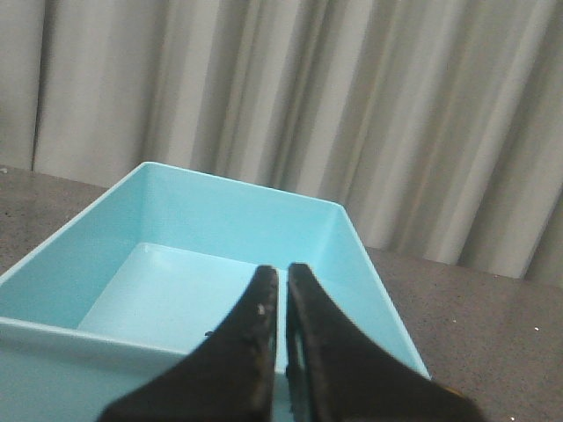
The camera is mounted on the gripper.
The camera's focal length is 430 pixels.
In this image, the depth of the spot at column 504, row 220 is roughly 714 mm.
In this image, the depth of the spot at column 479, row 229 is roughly 720 mm.
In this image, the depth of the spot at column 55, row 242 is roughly 287 mm.
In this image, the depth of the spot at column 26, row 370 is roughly 215 mm.
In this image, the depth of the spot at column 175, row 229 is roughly 515 mm.
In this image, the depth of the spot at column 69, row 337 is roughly 207 mm.
